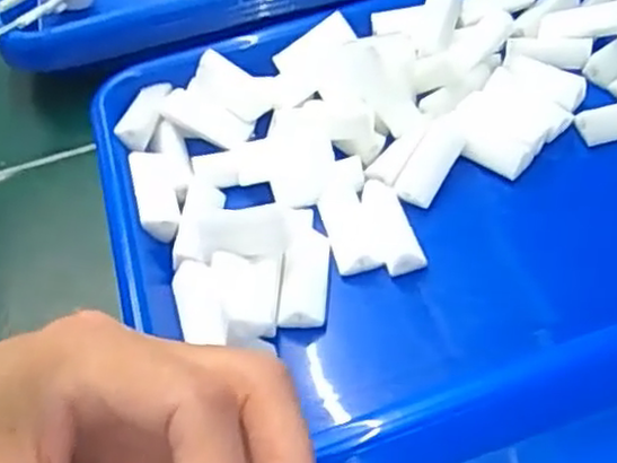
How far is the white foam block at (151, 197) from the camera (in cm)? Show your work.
Edges: (149, 152), (163, 242)
Real span ≈ 4.3 cm
Apparent span = √((163 − 149)² + (242 − 152)²) = 91 px
Focal length ≈ 750 px
Depth = focal length × real span / apparent span = 750 × 4.3 / 91 = 35.4 cm
